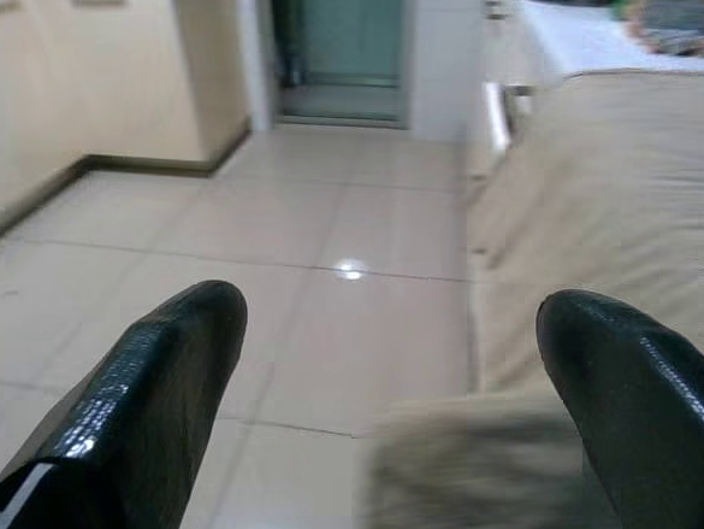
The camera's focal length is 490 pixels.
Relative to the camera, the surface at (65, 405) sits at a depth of 6.0 centimeters.
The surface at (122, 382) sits 6.3 centimeters from the camera.
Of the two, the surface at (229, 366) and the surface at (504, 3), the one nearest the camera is the surface at (229, 366).
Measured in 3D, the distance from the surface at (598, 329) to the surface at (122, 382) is 7.5 centimeters.
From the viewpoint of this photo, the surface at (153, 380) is 6.5 centimeters away.
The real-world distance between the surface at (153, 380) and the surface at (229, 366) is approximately 3.5 centimeters.
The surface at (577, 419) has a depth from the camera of 9.0 centimeters.
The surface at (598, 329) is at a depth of 8.2 centimeters.
